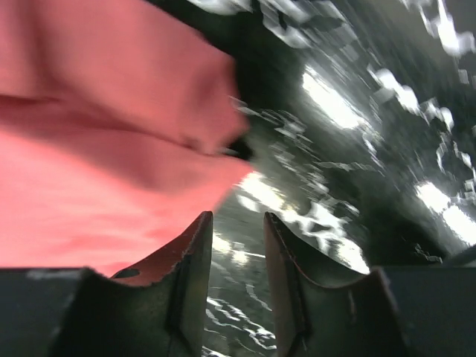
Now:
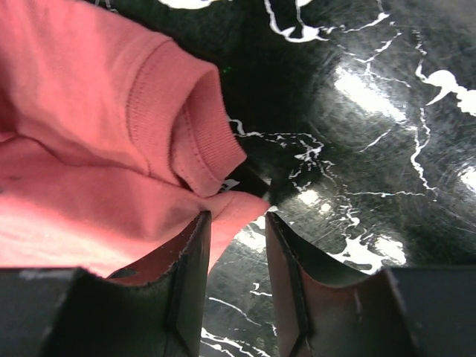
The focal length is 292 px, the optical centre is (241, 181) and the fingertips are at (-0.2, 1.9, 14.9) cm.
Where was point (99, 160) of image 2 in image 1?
[120, 121]
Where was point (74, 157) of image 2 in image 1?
[100, 118]
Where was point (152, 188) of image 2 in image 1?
[161, 146]
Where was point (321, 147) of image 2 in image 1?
[295, 123]
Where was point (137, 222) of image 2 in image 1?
[145, 175]
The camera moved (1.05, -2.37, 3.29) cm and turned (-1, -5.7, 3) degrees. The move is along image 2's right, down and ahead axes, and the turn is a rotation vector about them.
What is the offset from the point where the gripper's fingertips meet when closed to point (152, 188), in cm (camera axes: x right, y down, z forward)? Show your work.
Match in image 1: (161, 146)
Lens distortion: small
Without the rotation = (161, 146) rotated by (1, 5.7, -3) degrees = (190, 145)
Disparity in y = 145 − 188 = -43 px
Pixels from centre = 145 − 181 = -36 px
Depth = (focal length × move down − pixels from centre × move ahead) / disparity = (292 × (-2.37) − (-36) × 3.29) / (-43) = (-692.04 − (-118.44)) / (-43) = -573.6 / (-43) = 13.3 cm
Right of the camera = (x − centre x) × depth / focal length = (152 − 241) × 13.3 / 292 = -4.1 cm
Down from the camera = (y − centre y) × depth / focal length = (188 − 181) × 13.3 / 292 = 0.3 cm
From the fingertips = (right, down, depth) − fingertips = (-4.1, 0.3, 13.3) − (-0.2, 1.9, 14.9) = (-3.9, -1.6, -1.6) cm
Between the fingers? no
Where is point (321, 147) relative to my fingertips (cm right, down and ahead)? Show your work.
Match in image 1: (295, 123)
Lens distortion: small
Without the rotation = (295, 123) rotated by (1, 5.7, -3) degrees = (323, 113)
Disparity in y = 113 − 147 = -34 px
Pixels from centre = 113 − 181 = -68 px
Depth = (focal length × move down − pixels from centre × move ahead) / disparity = (292 × (-2.37) − (-68) × 3.29) / (-34) = (-692.04 − (-223.72)) / (-34) = -468.32 / (-34) = 13.8 cm
Right of the camera = (x − centre x) × depth / focal length = (321 − 241) × 13.8 / 292 = 3.8 cm
Down from the camera = (y − centre y) × depth / focal length = (147 − 181) × 13.8 / 292 = -1.6 cm
From the fingertips = (right, down, depth) − fingertips = (3.8, -1.6, 13.8) − (-0.2, 1.9, 14.9) = (4.0, -3.5, -1.1) cm
Between the fingers? no
